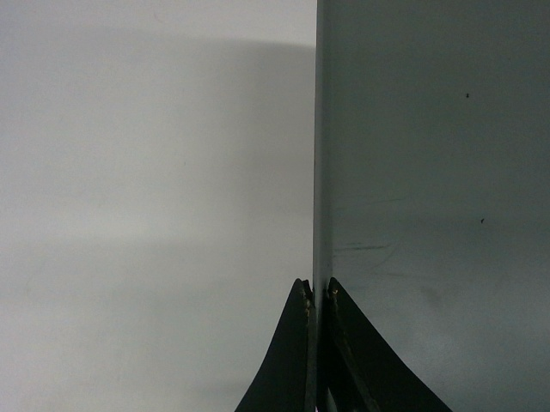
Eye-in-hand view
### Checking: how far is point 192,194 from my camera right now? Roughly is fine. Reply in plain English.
Estimated at 23 cm.

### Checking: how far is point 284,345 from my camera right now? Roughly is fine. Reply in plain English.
Estimated at 7 cm.

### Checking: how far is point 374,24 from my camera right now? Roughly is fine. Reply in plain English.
Estimated at 14 cm.

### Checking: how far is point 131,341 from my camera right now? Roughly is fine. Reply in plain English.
Estimated at 19 cm.

